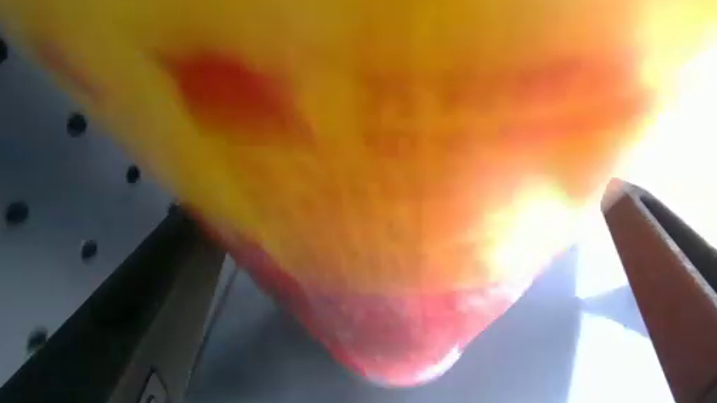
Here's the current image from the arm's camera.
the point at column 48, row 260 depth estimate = 11.5 cm
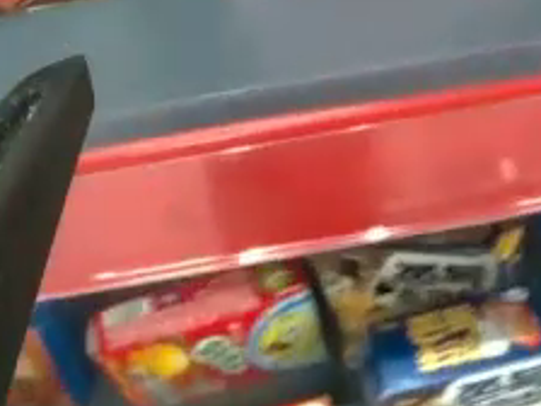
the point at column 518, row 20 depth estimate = 22.7 cm
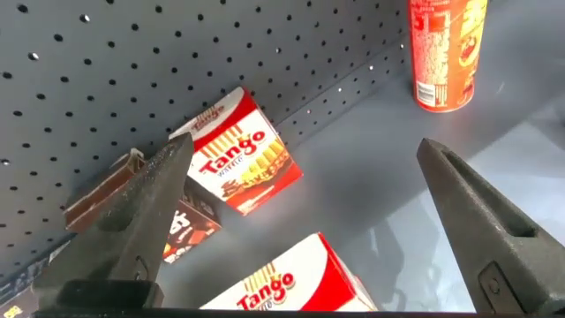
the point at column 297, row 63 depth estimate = 33.4 cm
